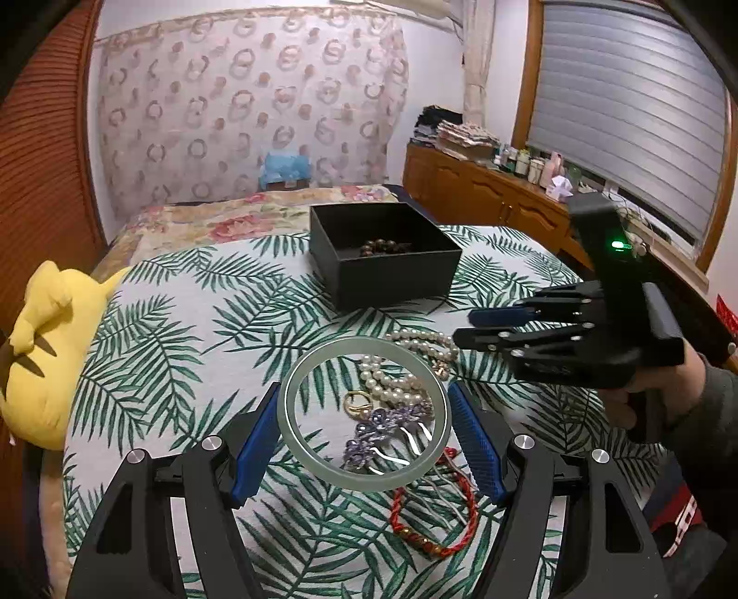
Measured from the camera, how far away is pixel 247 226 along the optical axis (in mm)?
1035

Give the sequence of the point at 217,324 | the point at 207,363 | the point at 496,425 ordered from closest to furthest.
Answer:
the point at 496,425 → the point at 207,363 → the point at 217,324

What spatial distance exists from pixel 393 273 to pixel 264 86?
2013 mm

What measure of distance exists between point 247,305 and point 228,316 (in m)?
0.023

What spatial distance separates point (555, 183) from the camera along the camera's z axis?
3.611 feet

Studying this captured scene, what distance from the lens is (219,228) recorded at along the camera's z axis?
3.299ft

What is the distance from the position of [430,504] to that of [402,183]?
8.079ft

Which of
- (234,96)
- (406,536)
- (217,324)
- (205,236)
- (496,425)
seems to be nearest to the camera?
(496,425)

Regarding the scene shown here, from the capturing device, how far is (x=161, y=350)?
7.86 inches

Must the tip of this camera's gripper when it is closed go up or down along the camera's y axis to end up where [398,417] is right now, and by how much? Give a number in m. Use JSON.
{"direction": "down", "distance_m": 0.033}

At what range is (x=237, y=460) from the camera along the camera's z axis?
6.6 centimetres

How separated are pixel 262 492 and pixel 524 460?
0.145m

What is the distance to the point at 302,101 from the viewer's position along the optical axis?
1.546 meters

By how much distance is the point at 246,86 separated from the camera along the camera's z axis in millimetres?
1316

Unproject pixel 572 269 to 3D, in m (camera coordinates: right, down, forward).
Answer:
(0.992, -0.213, 1.110)

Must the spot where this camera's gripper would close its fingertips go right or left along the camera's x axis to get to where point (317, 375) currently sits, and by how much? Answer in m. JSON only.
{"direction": "left", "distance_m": 0.039}

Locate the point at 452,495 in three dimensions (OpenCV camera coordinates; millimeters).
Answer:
(53, 115, 147)

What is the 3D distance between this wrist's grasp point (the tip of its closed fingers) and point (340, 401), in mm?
72

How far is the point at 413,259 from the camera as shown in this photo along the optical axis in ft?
0.821

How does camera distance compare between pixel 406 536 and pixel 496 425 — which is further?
pixel 406 536

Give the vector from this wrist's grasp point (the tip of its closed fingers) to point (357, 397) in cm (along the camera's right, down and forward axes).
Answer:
(-0.8, 2.6, 6.8)

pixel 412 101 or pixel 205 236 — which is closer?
pixel 205 236

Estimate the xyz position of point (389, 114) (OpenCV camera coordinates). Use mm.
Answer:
(159, -1531, 1782)

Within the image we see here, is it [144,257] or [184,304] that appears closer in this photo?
[184,304]

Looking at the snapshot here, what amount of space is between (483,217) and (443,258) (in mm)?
1492

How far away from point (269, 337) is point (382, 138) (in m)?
2.176

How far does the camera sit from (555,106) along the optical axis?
1179 millimetres
